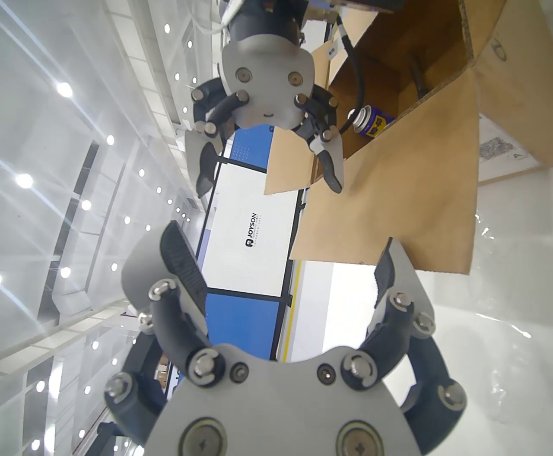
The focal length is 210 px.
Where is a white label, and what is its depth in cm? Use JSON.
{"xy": [502, 156], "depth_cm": 17.1}
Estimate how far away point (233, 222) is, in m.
2.433
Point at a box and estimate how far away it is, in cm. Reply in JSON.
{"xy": [484, 56], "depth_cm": 10.1}
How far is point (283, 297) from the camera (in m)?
2.503
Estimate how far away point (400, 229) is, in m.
0.123
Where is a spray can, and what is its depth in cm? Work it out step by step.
Location: (371, 121)
Edge pixels: (365, 136), (379, 109)
Size in pixels = √((379 - 365)² + (136 - 109)²) = 30 px
True size ≈ 4.6 cm
Distance from the camera = focal length × true size / size in pixels = 210 × 4.6 / 30 = 32.2 cm
